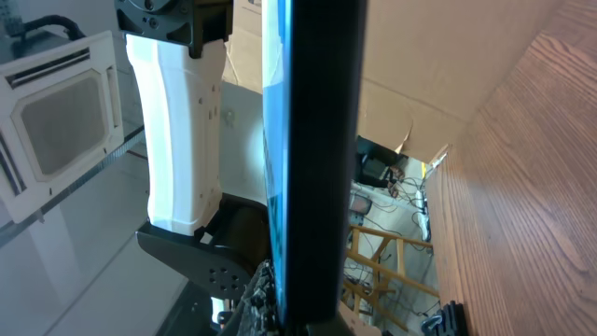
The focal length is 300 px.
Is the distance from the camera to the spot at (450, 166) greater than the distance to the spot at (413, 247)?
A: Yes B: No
B
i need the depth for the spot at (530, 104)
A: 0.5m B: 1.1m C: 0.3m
A
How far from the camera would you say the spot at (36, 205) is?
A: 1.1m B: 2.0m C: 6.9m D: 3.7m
B
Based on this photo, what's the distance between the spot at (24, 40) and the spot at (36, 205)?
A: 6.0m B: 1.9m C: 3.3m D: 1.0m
D
